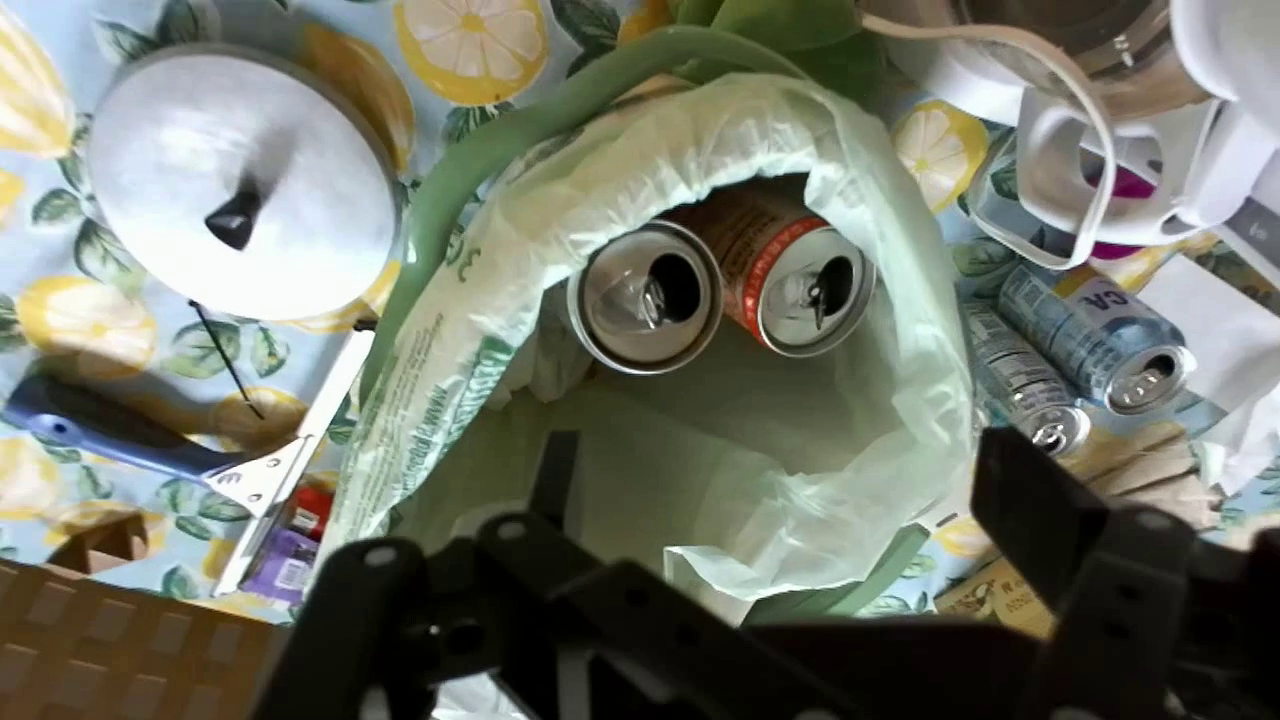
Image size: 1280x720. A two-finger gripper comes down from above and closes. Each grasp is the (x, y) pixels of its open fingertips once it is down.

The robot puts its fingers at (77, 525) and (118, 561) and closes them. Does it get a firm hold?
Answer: Yes

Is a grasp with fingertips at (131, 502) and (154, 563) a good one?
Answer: Yes

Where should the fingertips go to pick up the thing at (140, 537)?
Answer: [[53, 518], [122, 576]]

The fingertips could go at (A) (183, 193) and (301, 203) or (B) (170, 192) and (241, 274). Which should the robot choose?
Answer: A

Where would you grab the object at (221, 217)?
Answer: [[206, 181], [283, 233]]

